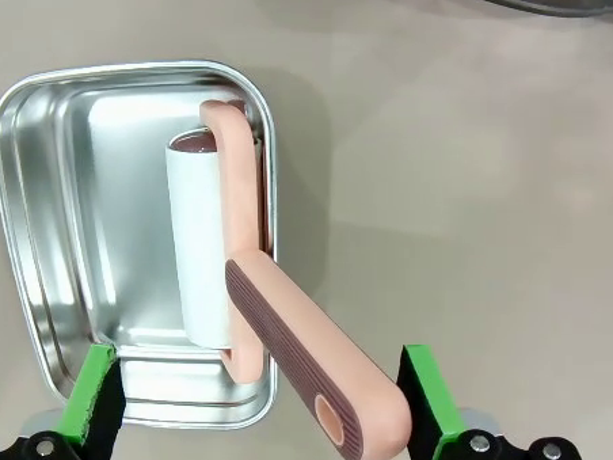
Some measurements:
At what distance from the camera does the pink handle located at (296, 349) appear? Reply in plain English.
It's about 14.7 centimetres away.
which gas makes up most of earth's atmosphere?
nitrogen
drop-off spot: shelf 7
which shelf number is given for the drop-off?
shelf 7
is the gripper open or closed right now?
it's open
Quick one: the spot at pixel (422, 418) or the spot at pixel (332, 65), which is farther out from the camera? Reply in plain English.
That would be the spot at pixel (332, 65).
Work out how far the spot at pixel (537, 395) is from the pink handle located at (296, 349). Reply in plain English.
They're about 25.4 centimetres apart.
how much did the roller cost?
can't tell from the photo
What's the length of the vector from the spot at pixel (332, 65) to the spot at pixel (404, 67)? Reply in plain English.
Around 3.6 centimetres, point to point.
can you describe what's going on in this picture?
a shiny metal tray sits on a plain greyish-beige surface, with a roller tool resting in it and its pink grip sticking out over the edge. two black and green gripper fingers reach in from the bottom of the view. part of something dark shows at the top right.
